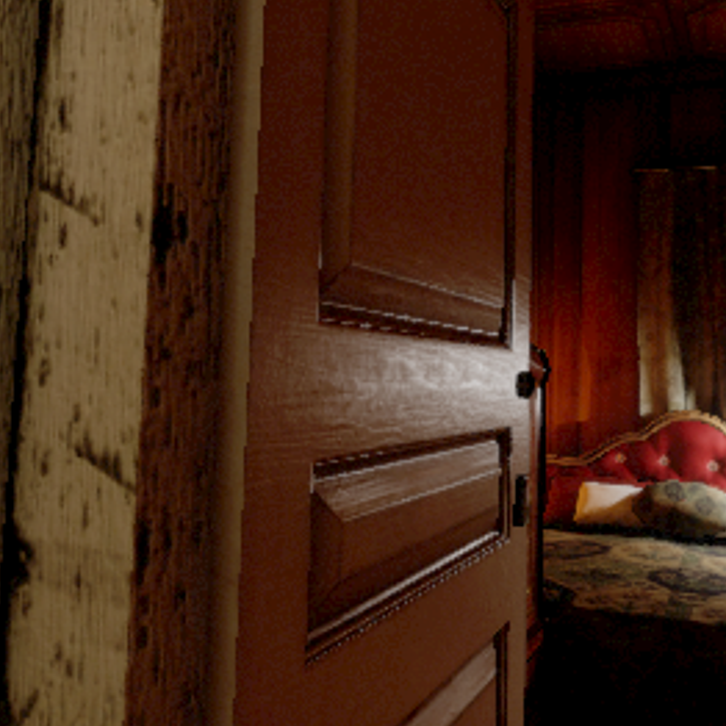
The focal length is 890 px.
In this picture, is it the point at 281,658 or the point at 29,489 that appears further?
the point at 281,658

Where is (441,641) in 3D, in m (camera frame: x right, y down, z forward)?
(0.12, 0.41, 1.37)

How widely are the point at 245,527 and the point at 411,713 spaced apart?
2.02ft

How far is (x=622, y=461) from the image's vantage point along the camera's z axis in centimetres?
453

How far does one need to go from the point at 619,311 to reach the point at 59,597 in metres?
4.29

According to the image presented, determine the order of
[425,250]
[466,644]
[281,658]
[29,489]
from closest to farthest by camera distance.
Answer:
[29,489] < [281,658] < [425,250] < [466,644]

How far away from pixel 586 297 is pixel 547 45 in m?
1.35

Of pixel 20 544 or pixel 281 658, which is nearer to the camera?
pixel 20 544

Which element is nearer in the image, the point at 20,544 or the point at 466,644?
the point at 20,544

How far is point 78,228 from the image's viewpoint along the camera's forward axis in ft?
2.57

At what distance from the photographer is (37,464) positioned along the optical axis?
0.80 meters

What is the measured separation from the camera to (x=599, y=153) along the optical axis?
4.76 metres

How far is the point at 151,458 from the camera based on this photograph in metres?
0.77

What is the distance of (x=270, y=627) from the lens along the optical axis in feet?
2.94

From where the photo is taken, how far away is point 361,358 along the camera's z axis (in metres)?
1.08

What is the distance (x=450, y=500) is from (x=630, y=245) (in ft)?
12.0

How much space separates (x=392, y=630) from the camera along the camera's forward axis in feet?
3.90

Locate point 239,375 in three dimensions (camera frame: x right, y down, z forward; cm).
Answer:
(-12, 1, 85)

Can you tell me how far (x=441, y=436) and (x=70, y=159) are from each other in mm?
740

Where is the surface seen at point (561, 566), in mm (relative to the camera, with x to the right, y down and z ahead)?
(758, 755, 3416)

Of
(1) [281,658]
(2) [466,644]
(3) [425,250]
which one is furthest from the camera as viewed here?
(2) [466,644]

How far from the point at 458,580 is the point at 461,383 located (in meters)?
0.31

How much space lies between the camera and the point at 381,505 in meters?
1.15
